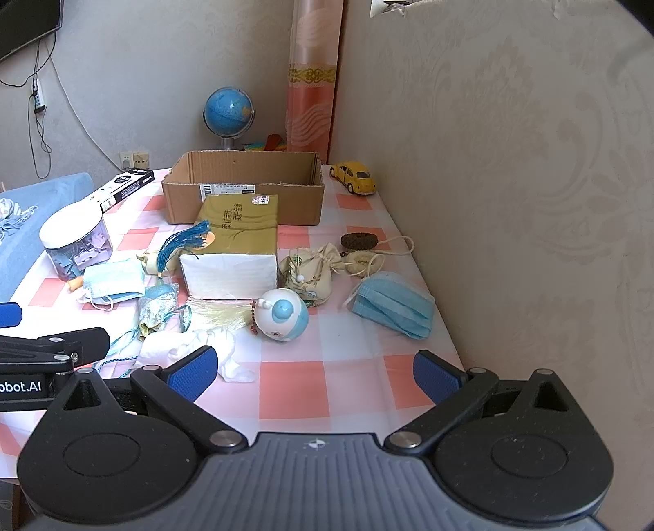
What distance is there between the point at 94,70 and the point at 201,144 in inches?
29.33

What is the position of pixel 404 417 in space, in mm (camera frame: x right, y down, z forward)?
(74, 116, 233)

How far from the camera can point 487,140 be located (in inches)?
9.60

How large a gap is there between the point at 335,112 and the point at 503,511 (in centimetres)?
107.0

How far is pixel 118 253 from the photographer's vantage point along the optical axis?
37.0 cm

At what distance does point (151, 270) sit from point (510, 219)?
15.13 inches

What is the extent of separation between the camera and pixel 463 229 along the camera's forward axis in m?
0.301

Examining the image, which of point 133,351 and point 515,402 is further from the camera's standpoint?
point 133,351

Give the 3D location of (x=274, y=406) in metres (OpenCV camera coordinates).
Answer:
(-0.035, 0.103, 0.235)

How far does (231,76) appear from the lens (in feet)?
3.645

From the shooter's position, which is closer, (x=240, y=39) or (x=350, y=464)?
(x=350, y=464)

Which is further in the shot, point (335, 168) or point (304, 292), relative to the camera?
point (335, 168)

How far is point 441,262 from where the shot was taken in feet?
1.144

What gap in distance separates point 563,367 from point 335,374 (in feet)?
0.637

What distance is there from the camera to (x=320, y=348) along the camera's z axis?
0.930 feet

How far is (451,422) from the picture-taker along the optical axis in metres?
0.060

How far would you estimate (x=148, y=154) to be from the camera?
4.214 ft

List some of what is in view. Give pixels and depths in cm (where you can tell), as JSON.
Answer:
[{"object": "cream pouch", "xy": [313, 271], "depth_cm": 32.4}, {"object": "round white-and-blue toy", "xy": [282, 315], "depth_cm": 25.3}, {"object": "yellow toy car", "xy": [354, 177], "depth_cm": 53.2}, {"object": "white cloth", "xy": [192, 347]}]
